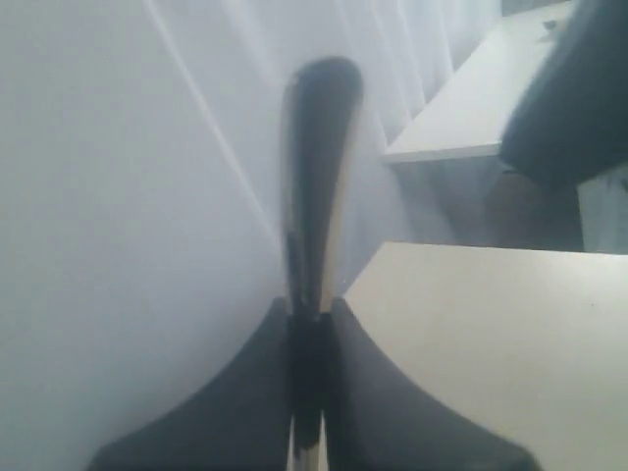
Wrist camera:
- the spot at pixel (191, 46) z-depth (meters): 0.749
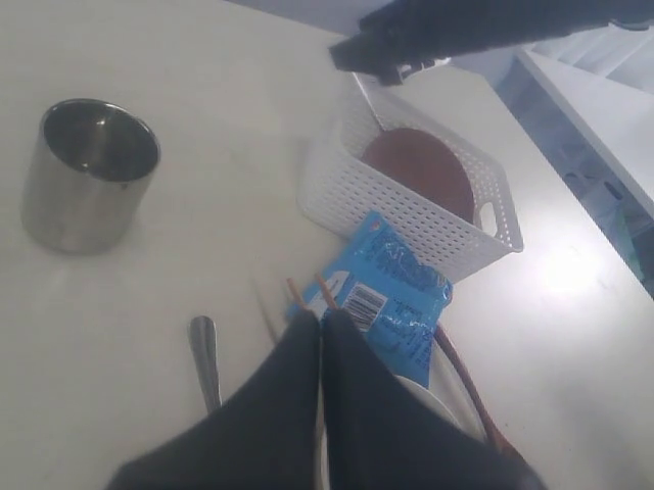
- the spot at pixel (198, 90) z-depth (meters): 0.523
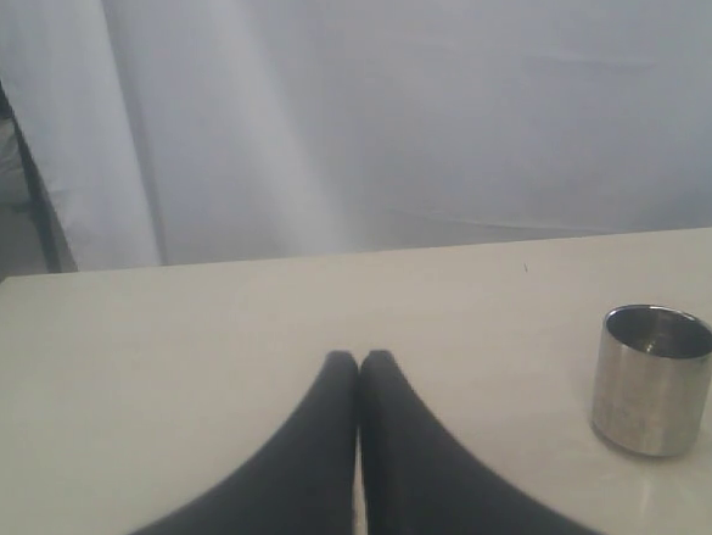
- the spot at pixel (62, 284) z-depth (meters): 0.751
